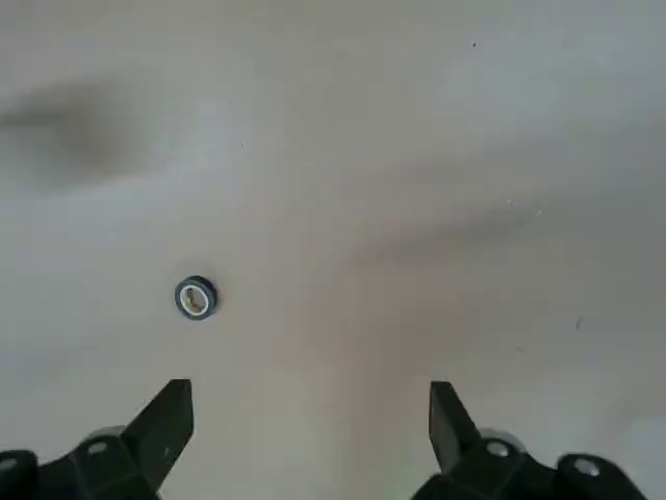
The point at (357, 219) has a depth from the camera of 20.2in.
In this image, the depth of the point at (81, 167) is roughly 19.1in.
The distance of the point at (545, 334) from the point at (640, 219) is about 7.7in.
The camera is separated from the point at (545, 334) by 22.1in.
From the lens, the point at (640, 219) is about 20.7in away.
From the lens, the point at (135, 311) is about 20.9in away.
